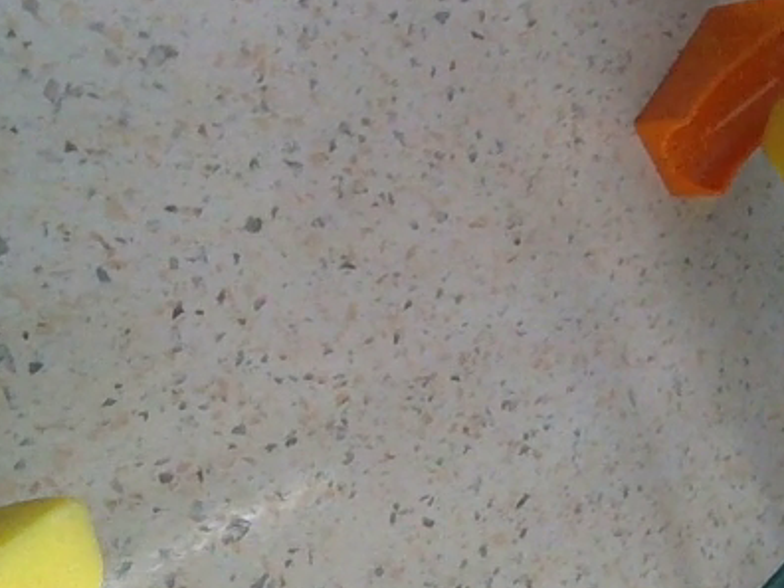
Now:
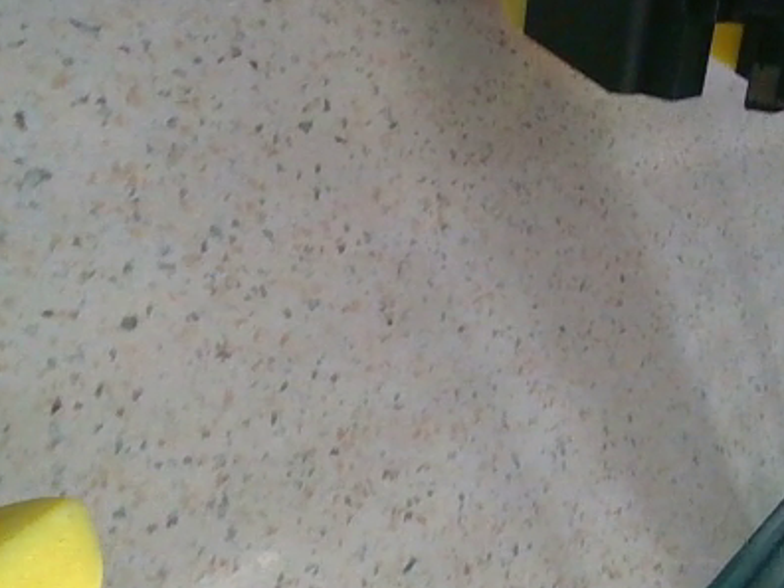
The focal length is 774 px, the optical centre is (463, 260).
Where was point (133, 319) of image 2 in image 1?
[258, 221]
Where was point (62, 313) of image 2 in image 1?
[185, 209]
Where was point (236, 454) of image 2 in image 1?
[357, 374]
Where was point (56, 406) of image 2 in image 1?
[177, 311]
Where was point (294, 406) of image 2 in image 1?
[417, 326]
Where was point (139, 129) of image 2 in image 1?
[269, 7]
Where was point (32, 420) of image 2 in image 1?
[153, 324]
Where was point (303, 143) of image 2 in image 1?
[439, 36]
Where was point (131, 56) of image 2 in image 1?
out of view
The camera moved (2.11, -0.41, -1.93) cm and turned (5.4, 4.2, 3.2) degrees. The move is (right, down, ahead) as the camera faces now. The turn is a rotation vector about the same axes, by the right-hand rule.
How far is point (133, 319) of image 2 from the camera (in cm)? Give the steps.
Same point in image 1: (258, 221)
Lens distortion: small
With the camera's turn undone = (258, 221) rotated by (-5.4, -4.2, -3.2) degrees = (196, 307)
Parallax in x = 196 - 133 = 63 px
Pixels from centre = 196 - 463 = -267 px
Depth = (focal length * move right - pixels from centre * move ahead) / parallax = (774 * 2.11 - (-267) * (-1.93)) / 63 = (1633.14 - 515.31) / 63 = 1117.83 / 63 = 17.7 cm
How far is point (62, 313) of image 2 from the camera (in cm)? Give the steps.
Same point in image 1: (185, 209)
Lens distortion: small
With the camera's turn undone = (185, 209) rotated by (-5.4, -4.2, -3.2) degrees = (119, 299)
Parallax in x = 119 - 62 = 57 px
Pixels from centre = 119 - 463 = -344 px
Depth = (focal length * move right - pixels from centre * move ahead) / parallax = (774 * 2.11 - (-344) * (-1.93)) / 57 = (1633.14 - 663.92) / 57 = 969.22 / 57 = 17.0 cm
